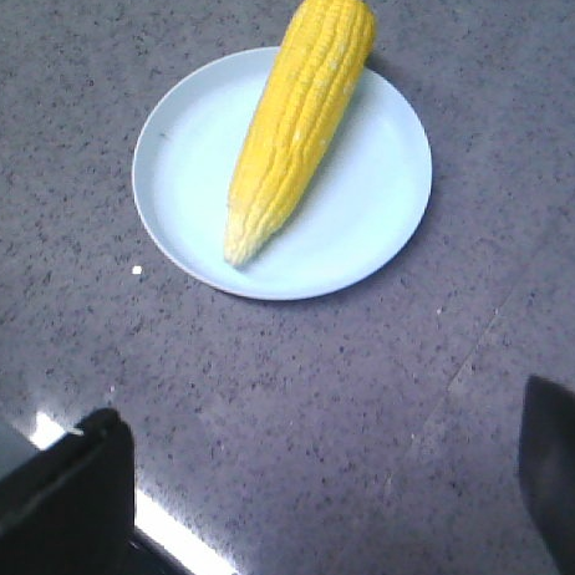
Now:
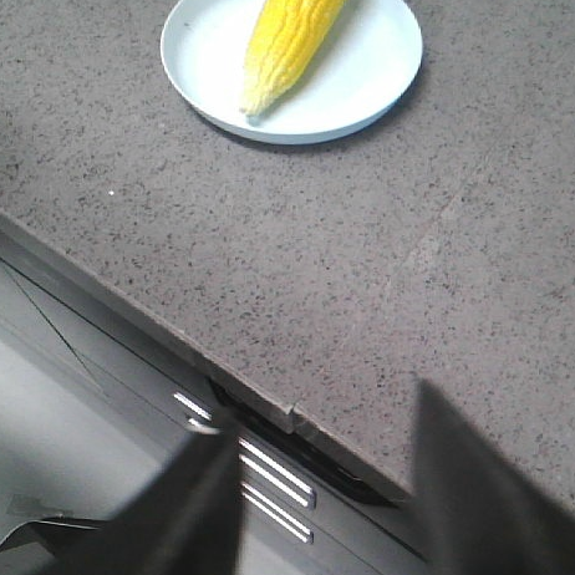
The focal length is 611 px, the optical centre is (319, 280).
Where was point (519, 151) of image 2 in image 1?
[539, 301]
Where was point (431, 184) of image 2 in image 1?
[438, 347]
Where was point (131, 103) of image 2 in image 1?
[102, 240]
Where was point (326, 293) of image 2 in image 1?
[320, 493]
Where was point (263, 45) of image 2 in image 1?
[249, 185]
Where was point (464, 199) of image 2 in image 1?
[475, 367]
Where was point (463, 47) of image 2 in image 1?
[478, 155]
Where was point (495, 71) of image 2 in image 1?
[514, 188]
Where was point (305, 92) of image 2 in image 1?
[298, 224]
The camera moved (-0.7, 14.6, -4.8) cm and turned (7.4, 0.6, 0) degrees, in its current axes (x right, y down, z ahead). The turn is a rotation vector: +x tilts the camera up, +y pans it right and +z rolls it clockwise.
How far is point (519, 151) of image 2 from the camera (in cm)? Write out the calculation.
In image 1: (539, 301)
Lens distortion: small
With the camera's turn undone = (539, 301) rotated by (-7.4, -0.6, 0) degrees = (535, 381)
Shift in y = 381 − 151 = 230 px
Pixels from centre = 381 − 280 = 101 px
Depth = (focal length × move down − pixels from centre × move ahead) / shift = (611 × 14.6 − 101 × (-4.8)) / 230 = (8920.6 − (-484.8)) / 230 = 9405.4 / 230 = 40.9 cm
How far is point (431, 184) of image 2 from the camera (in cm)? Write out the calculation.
In image 1: (438, 347)
Lens distortion: small
With the camera's turn undone = (438, 347) rotated by (-7.4, -0.6, 0) degrees = (434, 428)
Shift in y = 428 − 184 = 244 px
Pixels from centre = 428 − 280 = 148 px
Depth = (focal length × move down − pixels from centre × move ahead) / shift = (611 × 14.6 − 148 × (-4.8)) / 244 = (8920.6 − (-710.4)) / 244 = 9631 / 244 = 39.5 cm
